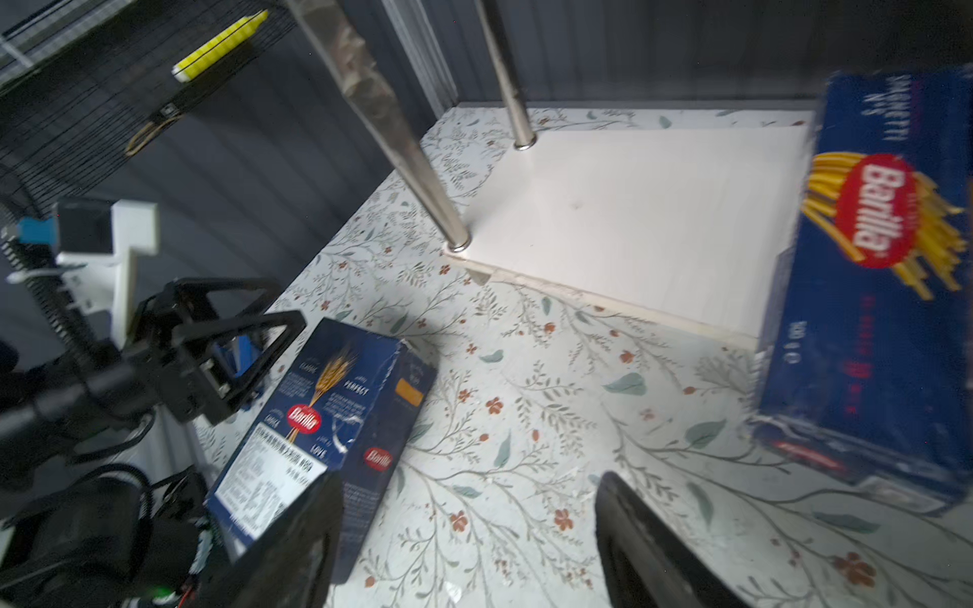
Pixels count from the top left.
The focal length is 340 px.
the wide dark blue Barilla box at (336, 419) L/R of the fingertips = Left.
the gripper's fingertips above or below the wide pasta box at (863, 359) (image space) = Below.
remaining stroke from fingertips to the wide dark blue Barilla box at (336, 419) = 168 millimetres.
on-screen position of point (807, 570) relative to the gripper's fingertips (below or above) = Below.
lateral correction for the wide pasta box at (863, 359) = Right.
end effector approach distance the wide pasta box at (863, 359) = 65 millimetres.
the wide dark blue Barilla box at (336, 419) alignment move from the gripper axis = Left: 117 millimetres, down: 143 millimetres.
